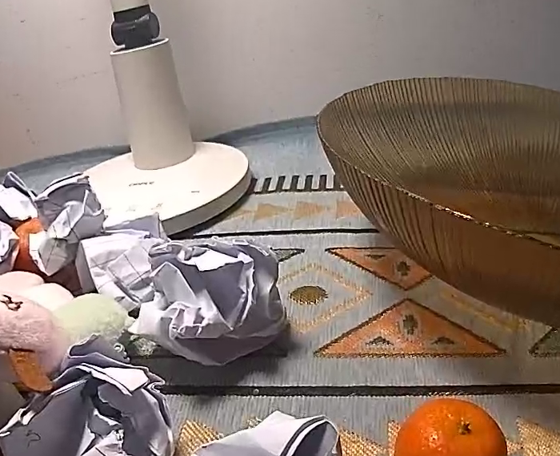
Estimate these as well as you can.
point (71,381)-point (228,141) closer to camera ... Point (71,381).
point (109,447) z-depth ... 12.8 cm.
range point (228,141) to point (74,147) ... 15.8 cm.
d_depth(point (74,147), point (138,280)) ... 22.5 cm.
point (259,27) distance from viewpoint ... 40.5 cm.
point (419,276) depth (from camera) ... 25.7 cm.
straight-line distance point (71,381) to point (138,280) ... 10.0 cm.
